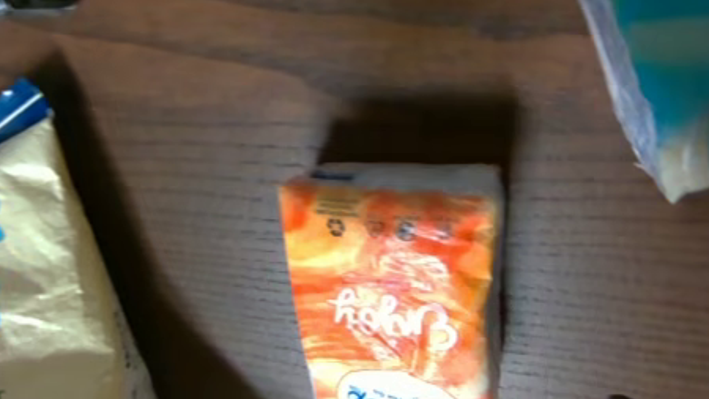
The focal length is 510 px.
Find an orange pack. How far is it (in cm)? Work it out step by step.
Position in the image: (393, 298)
Edges: (295, 301), (490, 303)
Apparent size = sqrt((490 - 295)^2 + (303 - 301)^2) = 195 px
True size ≈ 5.0 cm
Distance from the camera = focal length * true size / apparent size = 510 * 5.0 / 195 = 13.1 cm
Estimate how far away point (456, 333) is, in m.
0.124
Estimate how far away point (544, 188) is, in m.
0.132
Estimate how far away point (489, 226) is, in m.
0.114
